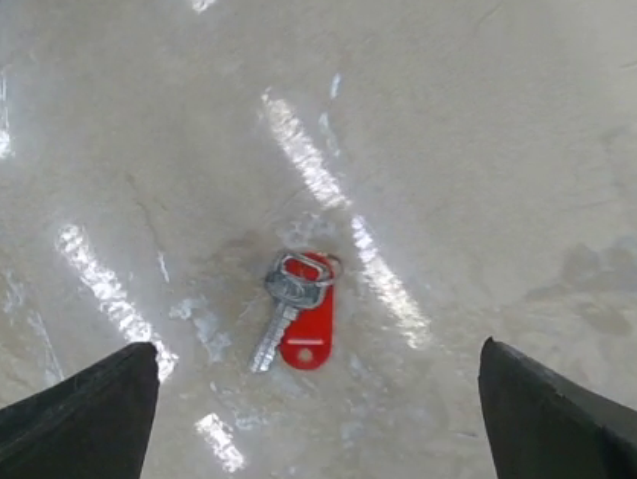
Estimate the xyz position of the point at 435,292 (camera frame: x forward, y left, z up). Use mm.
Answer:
(252, -49, -22)

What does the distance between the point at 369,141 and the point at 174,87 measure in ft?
0.26

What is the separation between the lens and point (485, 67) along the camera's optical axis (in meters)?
0.25

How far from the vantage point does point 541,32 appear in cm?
24.7

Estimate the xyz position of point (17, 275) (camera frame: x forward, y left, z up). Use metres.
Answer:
(0.237, 0.120, -0.014)

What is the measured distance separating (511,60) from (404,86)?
45 millimetres

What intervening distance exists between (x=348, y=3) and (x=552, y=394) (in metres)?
0.18

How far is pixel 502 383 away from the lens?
0.13 metres

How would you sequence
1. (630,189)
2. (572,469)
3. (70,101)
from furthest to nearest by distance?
(630,189) → (70,101) → (572,469)

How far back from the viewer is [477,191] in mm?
250

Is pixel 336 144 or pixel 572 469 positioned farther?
pixel 336 144

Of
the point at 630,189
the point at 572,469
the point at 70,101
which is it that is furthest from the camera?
the point at 630,189

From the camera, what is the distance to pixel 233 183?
24.1 centimetres

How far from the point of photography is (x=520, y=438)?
0.378 feet

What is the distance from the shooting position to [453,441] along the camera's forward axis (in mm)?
259

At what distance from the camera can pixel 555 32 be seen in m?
0.25

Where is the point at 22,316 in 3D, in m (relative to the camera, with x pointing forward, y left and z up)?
(0.238, 0.119, -0.031)

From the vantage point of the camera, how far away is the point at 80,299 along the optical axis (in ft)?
0.79

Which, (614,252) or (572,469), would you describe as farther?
(614,252)

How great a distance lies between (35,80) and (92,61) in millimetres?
22

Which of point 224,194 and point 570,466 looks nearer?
point 570,466

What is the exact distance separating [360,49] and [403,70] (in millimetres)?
19

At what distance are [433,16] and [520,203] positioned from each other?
0.08 metres
